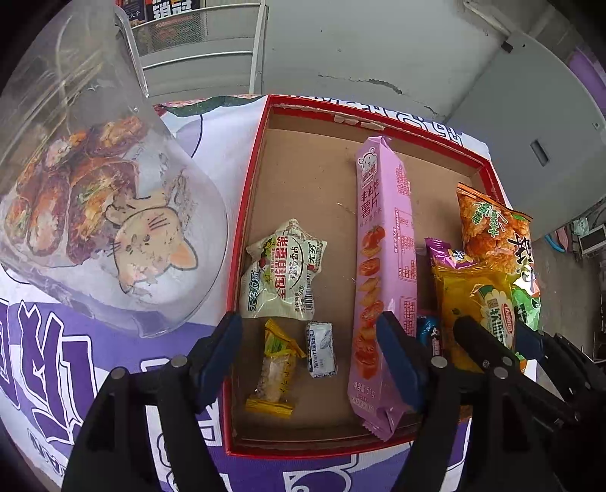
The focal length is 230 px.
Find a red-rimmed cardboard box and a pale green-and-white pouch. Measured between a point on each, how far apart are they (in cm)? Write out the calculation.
Red-rimmed cardboard box: at (246, 212), depth ~ 14.8 cm
Pale green-and-white pouch: at (284, 273), depth ~ 14.3 cm
Gap in the image plane ~ 4.7 cm
Depth gap = 14.8 - 14.3 = 0.5 cm
Distance = sqrt(gap in the image plane**2 + depth gap**2) = sqrt(4.7**2 + 0.5**2) = 4.7 cm
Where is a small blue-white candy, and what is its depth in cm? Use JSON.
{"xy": [321, 350], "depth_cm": 14.2}
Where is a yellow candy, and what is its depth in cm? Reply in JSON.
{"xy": [275, 375], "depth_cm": 13.5}
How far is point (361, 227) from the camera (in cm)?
18.4
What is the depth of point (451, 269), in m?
0.148
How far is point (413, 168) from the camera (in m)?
0.235
